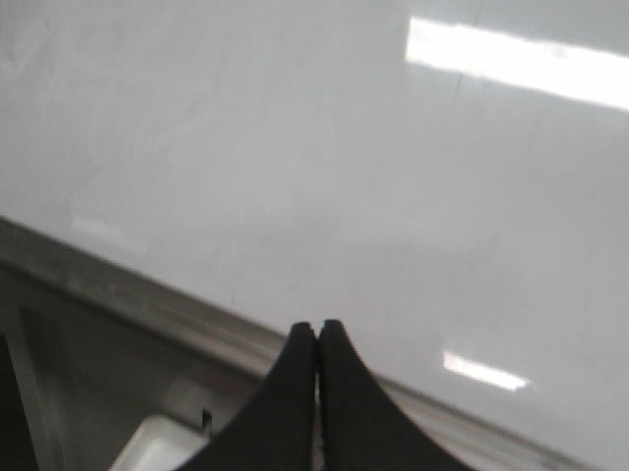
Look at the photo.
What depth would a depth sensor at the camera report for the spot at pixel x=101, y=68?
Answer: 234 millimeters
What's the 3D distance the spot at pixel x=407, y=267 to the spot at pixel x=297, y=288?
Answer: 46 millimeters
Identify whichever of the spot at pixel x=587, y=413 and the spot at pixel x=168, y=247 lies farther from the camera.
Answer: the spot at pixel x=168, y=247
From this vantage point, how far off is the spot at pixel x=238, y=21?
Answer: 224 millimeters
